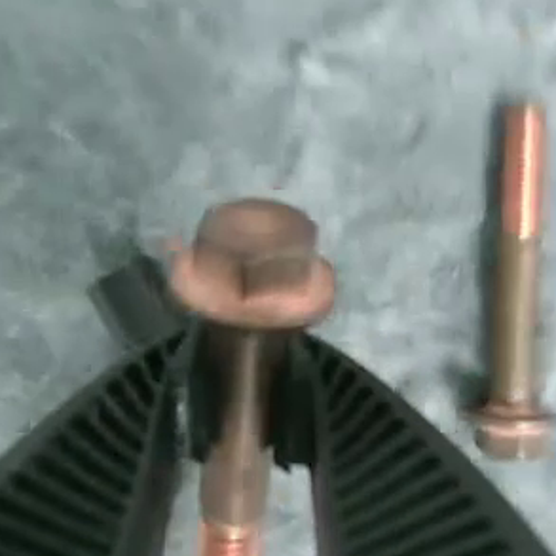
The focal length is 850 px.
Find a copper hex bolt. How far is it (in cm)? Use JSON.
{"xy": [515, 422], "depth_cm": 18.8}
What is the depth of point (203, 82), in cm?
21.5
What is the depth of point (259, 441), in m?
0.123
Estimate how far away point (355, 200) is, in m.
0.207
